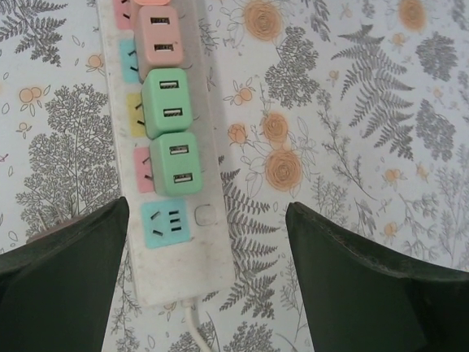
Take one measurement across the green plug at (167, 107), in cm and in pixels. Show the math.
Physical size ≈ 4.0 cm
Endpoints: (162, 68), (170, 131)
Size in the image = sqrt((170 - 162)^2 + (131 - 68)^2) = 64 px
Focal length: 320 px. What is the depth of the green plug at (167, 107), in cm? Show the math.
Depth = focal length * physical size / size in the image = 320 * 4.0 / 64 = 20.0 cm
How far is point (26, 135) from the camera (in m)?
0.25
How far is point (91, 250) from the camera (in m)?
0.10
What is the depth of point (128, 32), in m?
0.24
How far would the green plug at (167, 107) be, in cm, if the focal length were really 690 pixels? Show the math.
Depth = focal length * physical size / size in the image = 690 * 4.0 / 64 = 43.1 cm
